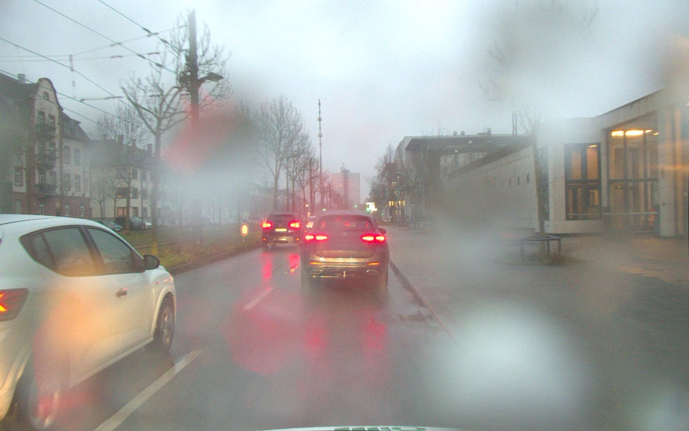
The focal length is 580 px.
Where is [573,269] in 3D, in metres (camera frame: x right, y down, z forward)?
(5.30, 1.30, 13.73)

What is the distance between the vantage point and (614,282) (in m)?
11.2

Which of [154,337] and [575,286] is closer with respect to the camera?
[154,337]

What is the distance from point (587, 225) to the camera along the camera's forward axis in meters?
28.5

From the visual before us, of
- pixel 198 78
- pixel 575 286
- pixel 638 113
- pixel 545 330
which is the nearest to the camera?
pixel 545 330

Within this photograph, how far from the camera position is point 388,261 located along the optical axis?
37.4 ft

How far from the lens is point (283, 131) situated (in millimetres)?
40864

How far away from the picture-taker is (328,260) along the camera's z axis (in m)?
11.4

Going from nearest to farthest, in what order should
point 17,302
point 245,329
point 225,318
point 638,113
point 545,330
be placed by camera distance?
point 17,302 < point 545,330 < point 245,329 < point 225,318 < point 638,113

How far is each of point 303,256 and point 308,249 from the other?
5.9 inches

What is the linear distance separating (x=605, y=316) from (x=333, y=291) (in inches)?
201

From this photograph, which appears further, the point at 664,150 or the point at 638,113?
the point at 638,113

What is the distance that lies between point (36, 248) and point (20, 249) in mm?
120

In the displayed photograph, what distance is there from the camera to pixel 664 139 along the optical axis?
22.7 meters

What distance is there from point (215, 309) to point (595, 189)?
23937 mm

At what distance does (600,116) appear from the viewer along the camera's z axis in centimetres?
2845

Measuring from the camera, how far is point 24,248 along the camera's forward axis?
366cm

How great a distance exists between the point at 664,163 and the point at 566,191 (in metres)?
5.95

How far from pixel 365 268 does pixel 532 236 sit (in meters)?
8.01

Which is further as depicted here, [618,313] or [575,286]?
[575,286]

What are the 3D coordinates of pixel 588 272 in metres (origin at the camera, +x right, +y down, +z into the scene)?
(5.25, 1.27, 12.78)

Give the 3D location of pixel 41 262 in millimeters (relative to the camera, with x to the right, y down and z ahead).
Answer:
(-2043, 321, 3840)

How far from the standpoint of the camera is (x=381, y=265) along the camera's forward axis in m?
11.4
